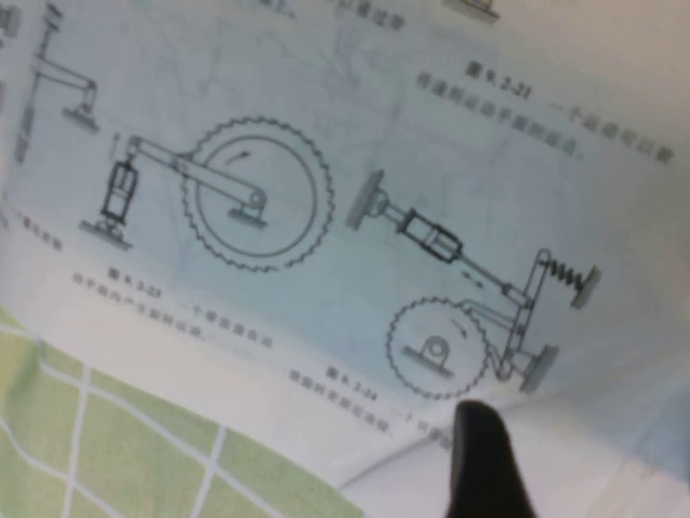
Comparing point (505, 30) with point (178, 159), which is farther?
point (178, 159)

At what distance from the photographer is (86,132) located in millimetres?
154

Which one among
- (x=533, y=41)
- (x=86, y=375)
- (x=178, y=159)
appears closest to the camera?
(x=533, y=41)

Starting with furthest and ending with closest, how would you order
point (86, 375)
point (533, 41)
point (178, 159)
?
point (86, 375) > point (178, 159) > point (533, 41)

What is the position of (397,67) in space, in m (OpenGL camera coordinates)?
(0.011, 0.041, -0.129)

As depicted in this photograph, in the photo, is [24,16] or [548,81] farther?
[24,16]

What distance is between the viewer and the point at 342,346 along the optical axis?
0.15m

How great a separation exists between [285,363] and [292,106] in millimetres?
59

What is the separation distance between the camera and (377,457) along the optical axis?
155 millimetres

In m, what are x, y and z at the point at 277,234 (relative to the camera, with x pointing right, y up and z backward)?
(-0.014, 0.009, -0.143)

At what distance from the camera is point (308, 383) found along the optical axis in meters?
0.15

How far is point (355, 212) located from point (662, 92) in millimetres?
62

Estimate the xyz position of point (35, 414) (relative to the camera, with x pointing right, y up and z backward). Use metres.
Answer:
(-0.100, -0.046, -0.215)

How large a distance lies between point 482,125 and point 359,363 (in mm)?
58

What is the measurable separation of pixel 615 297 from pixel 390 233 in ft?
0.15

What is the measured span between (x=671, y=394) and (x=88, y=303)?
13.4cm

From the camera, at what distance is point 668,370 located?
0.13m

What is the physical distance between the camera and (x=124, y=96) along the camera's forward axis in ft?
0.48

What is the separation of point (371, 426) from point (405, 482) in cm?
1.7

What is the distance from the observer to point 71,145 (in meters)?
0.16

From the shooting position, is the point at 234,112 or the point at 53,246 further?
the point at 53,246

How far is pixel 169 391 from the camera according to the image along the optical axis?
0.17m

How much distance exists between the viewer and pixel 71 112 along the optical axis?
0.15 m
